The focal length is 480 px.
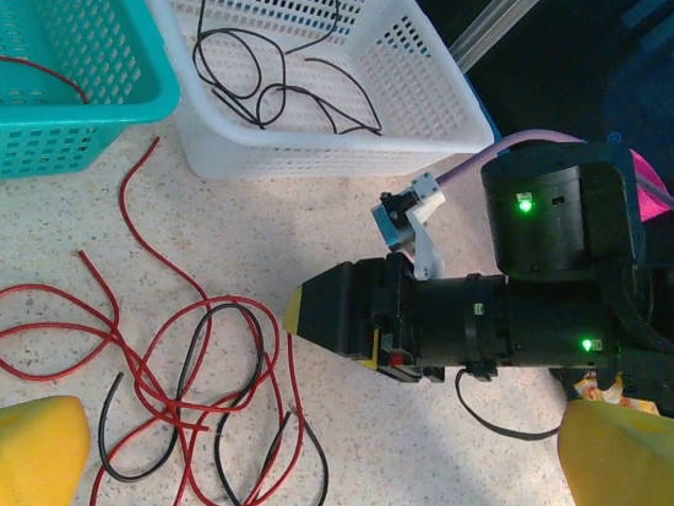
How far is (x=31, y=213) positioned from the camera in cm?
31.7

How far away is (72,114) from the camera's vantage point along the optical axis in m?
0.251

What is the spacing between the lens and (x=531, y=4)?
0.737 meters

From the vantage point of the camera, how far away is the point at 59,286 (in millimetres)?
306

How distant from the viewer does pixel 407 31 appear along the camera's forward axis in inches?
22.68

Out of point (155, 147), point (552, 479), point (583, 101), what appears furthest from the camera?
point (583, 101)

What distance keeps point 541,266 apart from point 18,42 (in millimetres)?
420

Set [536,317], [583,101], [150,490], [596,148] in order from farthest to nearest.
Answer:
[583,101]
[150,490]
[536,317]
[596,148]

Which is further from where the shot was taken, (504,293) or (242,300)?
(242,300)

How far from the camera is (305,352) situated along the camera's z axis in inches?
15.28

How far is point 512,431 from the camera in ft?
1.555

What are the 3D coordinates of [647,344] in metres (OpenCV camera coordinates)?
(0.141, 0.042, 0.221)

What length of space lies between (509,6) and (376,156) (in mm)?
477

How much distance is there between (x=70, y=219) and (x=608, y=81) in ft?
2.292

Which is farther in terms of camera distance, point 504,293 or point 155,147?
point 155,147

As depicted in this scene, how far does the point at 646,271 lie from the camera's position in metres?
0.241

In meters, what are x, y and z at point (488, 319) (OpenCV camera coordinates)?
(0.084, 0.037, 0.270)

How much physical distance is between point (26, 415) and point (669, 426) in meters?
0.107

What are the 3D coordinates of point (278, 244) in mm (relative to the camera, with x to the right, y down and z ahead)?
(-52, -8, 426)

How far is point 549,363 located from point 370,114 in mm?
409

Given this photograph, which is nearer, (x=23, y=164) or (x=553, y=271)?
(x=553, y=271)

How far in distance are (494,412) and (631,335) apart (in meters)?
0.272

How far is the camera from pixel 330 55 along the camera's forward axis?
1.972 ft
